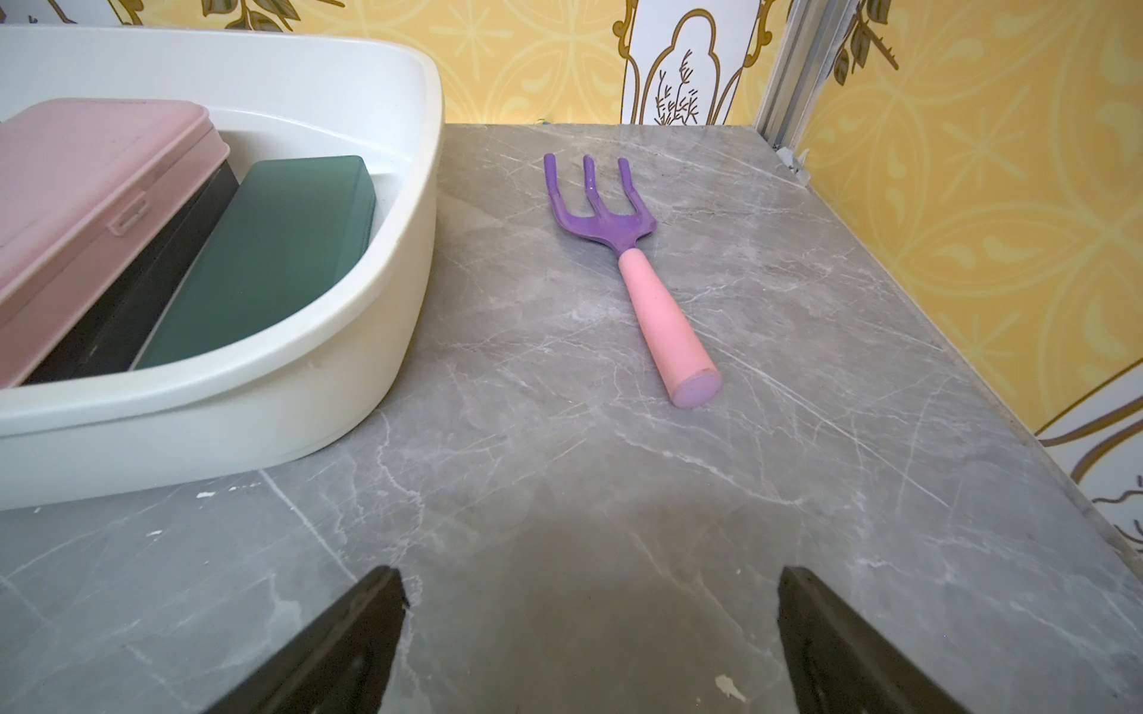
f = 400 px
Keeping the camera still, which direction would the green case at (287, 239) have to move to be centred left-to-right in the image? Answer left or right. right
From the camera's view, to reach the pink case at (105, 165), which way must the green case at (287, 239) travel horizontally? left
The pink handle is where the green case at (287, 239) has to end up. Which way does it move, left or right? right
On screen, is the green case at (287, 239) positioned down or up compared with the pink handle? up
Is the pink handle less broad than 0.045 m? yes
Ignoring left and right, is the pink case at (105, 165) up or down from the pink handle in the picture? up
